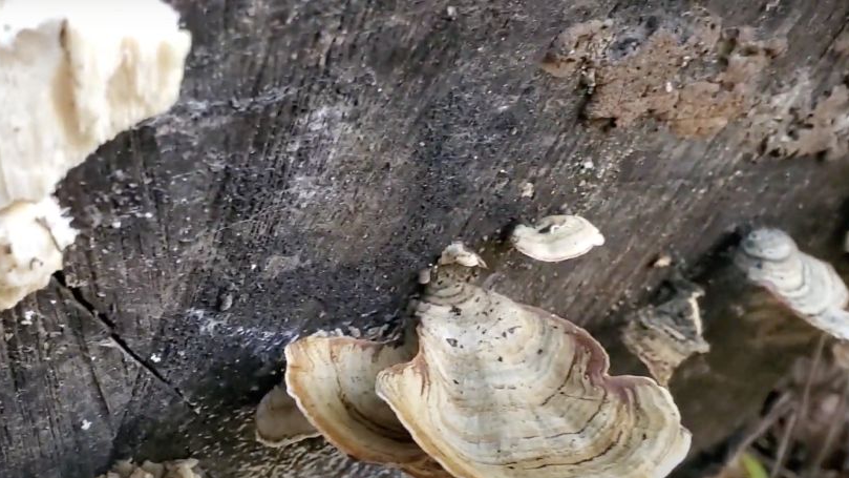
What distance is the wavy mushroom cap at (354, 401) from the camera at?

About 23.8cm.

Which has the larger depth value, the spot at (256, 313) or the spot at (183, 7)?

The spot at (256, 313).

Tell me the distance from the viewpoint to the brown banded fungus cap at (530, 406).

About 24.1cm.

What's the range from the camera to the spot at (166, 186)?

About 21.7cm.

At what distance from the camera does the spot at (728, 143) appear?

About 26.0cm.

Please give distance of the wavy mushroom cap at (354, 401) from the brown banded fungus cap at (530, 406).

About 3.2cm.

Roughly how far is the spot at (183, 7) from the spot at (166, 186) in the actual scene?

About 3.3cm.

